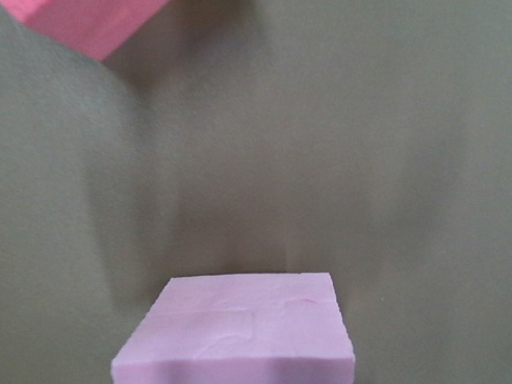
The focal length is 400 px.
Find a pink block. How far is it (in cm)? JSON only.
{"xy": [232, 375], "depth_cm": 10.0}
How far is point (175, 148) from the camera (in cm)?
14.8
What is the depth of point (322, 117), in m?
0.151
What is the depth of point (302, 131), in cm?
15.2
